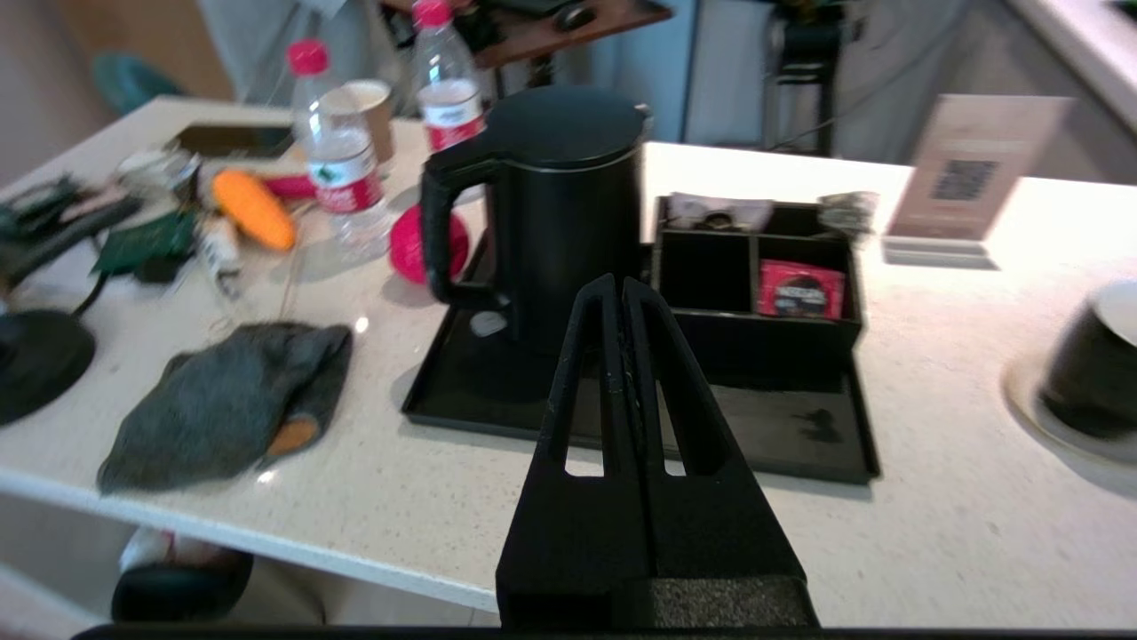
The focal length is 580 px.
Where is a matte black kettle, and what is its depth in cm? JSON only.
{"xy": [554, 154], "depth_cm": 38.0}
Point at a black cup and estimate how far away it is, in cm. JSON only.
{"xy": [1087, 392], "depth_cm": 41.3}
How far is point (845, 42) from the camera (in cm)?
137.2
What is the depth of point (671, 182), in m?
0.665
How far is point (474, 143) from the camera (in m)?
0.391
